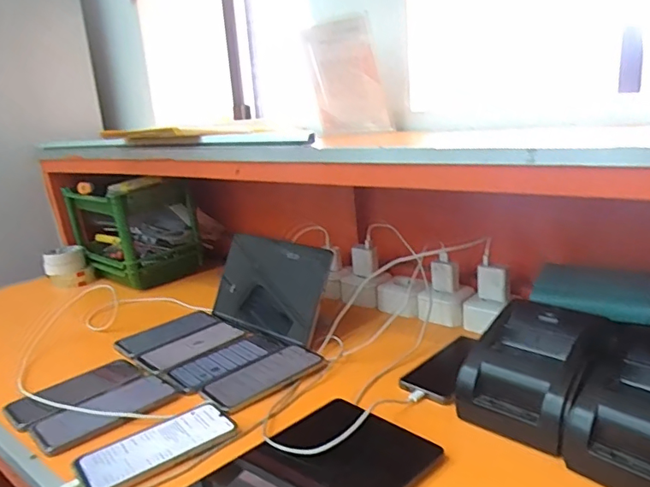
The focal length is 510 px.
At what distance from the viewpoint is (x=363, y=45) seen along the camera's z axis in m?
0.879

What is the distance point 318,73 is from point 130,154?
1.496ft

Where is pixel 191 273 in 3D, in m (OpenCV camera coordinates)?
(-0.324, 0.073, 1.243)

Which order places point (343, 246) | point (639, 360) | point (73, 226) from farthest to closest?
point (73, 226)
point (343, 246)
point (639, 360)

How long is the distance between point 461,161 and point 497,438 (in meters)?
0.310

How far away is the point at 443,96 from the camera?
976mm

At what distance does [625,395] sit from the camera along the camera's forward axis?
51.0 centimetres

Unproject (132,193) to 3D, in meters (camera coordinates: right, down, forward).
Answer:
(-0.427, -0.111, 1.142)

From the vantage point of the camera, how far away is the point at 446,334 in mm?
842

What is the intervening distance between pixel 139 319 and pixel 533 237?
747 mm

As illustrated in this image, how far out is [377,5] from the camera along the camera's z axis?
0.947 m

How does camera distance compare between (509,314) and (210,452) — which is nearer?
(210,452)

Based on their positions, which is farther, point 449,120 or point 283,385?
point 449,120

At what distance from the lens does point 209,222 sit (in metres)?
1.256

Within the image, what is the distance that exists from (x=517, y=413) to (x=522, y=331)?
0.109 metres

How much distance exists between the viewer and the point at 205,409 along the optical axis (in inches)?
25.60

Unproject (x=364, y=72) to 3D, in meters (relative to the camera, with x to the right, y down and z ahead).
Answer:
(0.070, -0.303, 0.907)

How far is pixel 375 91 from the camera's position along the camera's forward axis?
92.8 centimetres

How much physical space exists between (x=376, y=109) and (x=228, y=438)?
0.629 m

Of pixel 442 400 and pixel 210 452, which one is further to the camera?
pixel 442 400

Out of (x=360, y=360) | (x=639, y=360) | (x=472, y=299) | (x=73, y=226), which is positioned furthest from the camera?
(x=73, y=226)

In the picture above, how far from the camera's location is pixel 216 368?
762mm

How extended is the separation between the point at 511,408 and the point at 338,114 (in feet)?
2.087
